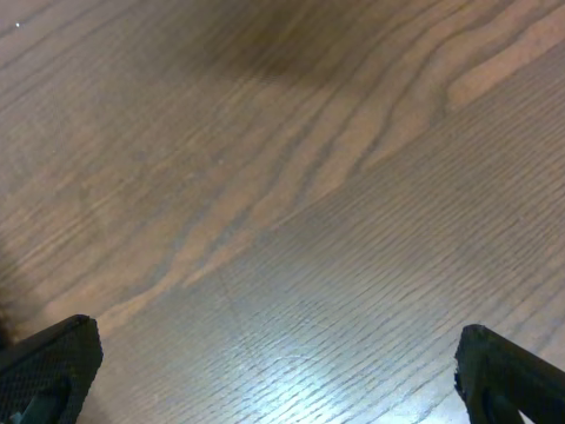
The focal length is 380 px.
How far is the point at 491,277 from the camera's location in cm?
25.7

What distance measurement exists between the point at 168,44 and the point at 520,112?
24.8 centimetres

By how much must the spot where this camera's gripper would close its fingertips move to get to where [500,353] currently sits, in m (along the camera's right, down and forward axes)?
(0.047, -0.005, -0.015)

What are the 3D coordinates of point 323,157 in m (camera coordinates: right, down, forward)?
(0.028, -0.038, 0.266)

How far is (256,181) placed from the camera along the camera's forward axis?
27.0cm

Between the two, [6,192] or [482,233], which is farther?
[6,192]

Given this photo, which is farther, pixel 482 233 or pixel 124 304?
pixel 124 304

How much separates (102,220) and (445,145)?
0.818 ft

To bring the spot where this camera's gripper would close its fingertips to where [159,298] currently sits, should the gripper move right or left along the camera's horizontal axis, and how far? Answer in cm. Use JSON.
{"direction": "left", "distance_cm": 8.8}

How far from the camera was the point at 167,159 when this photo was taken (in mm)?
275

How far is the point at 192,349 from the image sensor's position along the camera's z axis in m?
0.275

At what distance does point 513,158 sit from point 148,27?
0.271 meters

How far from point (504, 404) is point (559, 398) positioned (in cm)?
2.2

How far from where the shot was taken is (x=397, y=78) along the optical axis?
0.858ft

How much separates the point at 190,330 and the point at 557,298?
9.88 inches

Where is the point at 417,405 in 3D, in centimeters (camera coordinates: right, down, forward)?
(9.2, 13.3, 26.2)

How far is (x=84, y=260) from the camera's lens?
28.1cm

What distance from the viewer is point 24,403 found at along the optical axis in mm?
69

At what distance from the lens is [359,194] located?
0.866 ft

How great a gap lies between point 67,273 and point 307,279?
17.9 cm

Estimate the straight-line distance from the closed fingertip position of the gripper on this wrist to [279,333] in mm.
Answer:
182

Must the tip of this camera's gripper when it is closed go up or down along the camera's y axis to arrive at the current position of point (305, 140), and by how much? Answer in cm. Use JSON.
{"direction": "up", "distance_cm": 8.4}

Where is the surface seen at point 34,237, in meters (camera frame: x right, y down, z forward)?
(-0.188, 0.019, 0.284)

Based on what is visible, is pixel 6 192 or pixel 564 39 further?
pixel 6 192

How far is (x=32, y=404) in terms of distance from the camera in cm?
7.2
